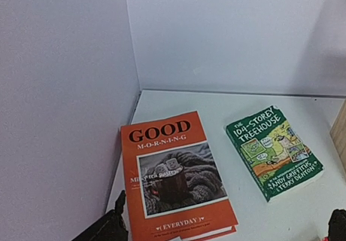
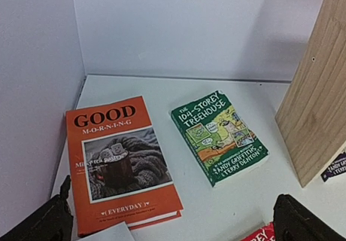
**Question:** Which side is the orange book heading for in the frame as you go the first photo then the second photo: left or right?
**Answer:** left

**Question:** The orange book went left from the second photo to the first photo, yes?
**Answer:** no

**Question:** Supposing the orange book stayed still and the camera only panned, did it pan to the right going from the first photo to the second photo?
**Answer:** yes

